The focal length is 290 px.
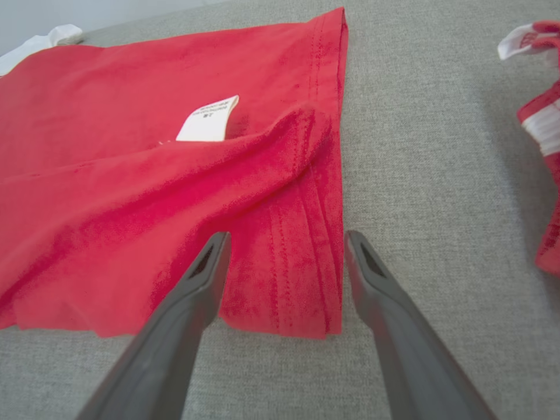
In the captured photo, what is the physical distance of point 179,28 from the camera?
243mm

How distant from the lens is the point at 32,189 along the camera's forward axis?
0.169 metres

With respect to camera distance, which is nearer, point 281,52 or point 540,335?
point 540,335

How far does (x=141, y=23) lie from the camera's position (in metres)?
0.271

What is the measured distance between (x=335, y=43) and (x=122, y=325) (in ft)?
0.628

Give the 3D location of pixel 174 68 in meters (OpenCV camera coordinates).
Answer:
(-0.076, -0.101, 0.207)

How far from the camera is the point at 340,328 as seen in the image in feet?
0.373

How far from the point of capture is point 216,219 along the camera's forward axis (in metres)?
0.131

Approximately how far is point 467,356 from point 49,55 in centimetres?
36.0

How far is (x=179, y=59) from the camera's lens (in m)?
0.210

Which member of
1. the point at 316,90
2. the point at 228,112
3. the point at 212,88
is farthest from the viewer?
the point at 212,88

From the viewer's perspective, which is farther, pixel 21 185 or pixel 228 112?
pixel 21 185

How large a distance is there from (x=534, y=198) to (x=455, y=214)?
0.036 meters

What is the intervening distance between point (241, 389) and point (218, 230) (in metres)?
0.067

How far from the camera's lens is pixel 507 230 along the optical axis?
0.381 ft

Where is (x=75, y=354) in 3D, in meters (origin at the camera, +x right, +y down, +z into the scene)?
(-0.097, 0.069, 0.138)

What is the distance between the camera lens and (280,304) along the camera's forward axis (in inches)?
4.68
